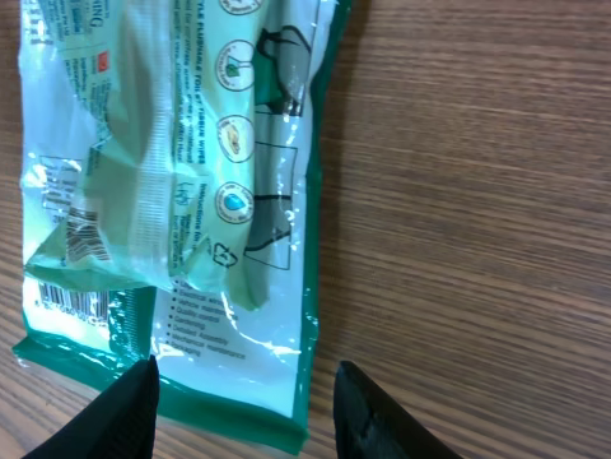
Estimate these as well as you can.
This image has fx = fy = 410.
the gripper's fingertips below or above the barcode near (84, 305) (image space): Below.
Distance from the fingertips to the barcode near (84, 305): 10 cm.
